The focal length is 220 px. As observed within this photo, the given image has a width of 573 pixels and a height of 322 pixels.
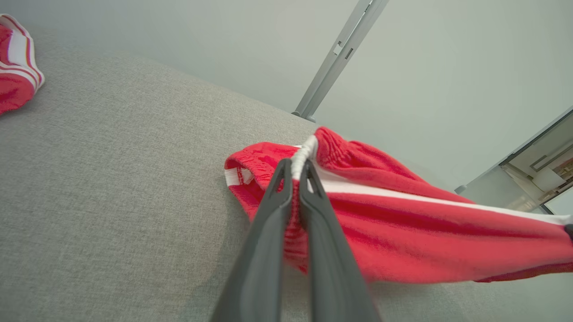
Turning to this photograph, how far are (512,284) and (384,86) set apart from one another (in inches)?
24.01

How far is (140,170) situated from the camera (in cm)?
20.8

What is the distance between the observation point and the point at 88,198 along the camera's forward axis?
0.563ft

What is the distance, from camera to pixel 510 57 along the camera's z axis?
0.694 meters

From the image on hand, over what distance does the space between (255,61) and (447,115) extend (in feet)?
2.463

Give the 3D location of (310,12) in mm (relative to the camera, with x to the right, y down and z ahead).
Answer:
(66, -382, 583)

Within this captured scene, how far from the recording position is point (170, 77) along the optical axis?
13.70 inches

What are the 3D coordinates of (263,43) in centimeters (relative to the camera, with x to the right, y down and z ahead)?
(-6.4, -31.8, 62.5)

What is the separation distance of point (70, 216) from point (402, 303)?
13.07 inches

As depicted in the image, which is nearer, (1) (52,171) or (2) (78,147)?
(1) (52,171)

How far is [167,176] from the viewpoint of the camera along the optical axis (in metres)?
0.216

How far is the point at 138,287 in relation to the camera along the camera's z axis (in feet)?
0.496

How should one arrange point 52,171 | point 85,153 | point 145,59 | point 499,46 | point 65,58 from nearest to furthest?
point 52,171 → point 85,153 → point 65,58 → point 145,59 → point 499,46

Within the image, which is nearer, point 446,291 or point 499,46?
point 446,291

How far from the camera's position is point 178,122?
0.904 ft

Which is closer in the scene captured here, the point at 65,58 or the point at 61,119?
the point at 61,119

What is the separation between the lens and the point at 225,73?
67.2 cm

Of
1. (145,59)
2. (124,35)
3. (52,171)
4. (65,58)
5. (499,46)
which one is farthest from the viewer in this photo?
(499,46)

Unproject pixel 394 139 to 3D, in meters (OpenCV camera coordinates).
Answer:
(0.448, -0.060, 0.903)

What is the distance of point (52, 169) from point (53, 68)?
6.39 inches

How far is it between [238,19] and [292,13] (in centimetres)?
14.6

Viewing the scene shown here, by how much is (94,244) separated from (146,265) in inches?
1.59

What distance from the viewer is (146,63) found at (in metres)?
0.350
